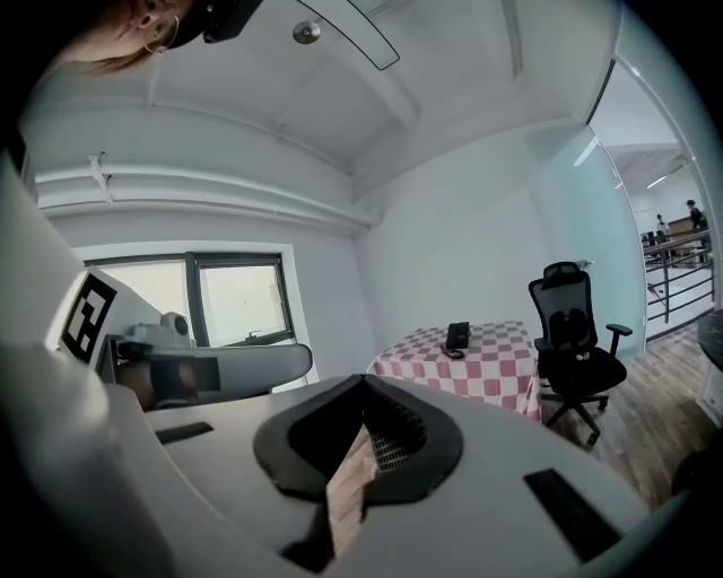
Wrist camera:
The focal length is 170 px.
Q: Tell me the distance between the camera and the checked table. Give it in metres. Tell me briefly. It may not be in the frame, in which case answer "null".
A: 0.54 metres.
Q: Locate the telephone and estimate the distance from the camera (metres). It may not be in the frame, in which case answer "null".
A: (458, 335), 0.85 metres
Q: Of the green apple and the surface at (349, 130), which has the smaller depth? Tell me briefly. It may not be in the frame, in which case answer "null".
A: null
